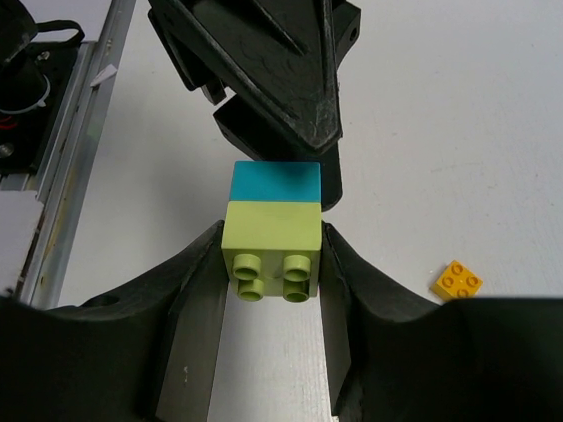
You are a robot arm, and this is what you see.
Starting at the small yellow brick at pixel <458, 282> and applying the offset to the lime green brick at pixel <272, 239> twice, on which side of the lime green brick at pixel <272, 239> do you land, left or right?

left

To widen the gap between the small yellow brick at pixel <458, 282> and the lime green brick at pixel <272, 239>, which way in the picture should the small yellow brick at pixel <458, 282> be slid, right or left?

right

